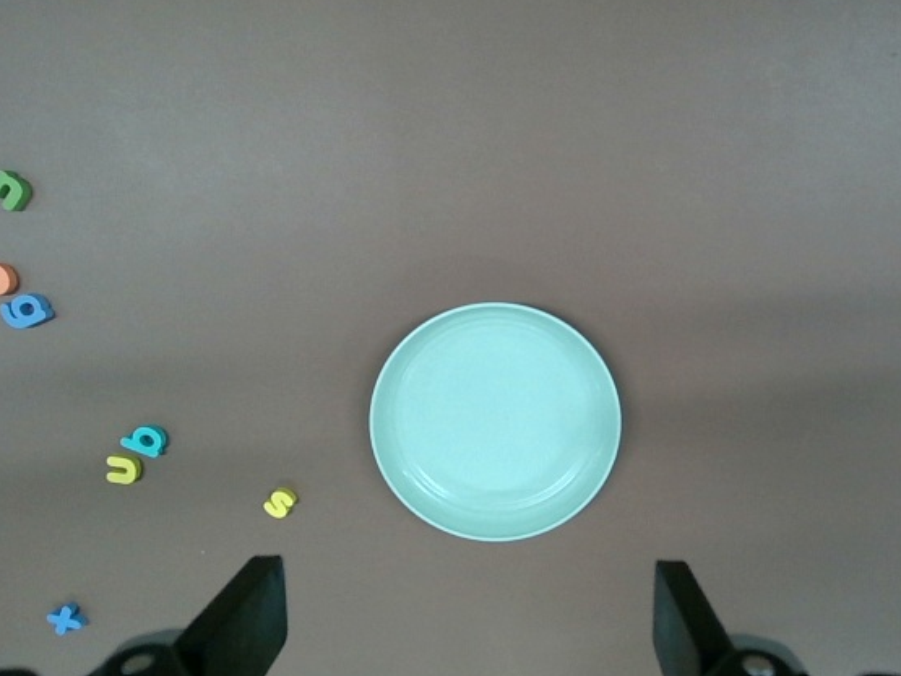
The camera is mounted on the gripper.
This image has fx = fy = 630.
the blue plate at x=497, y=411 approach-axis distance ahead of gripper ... 349 millimeters
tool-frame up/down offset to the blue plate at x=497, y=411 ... down: 35 millimeters
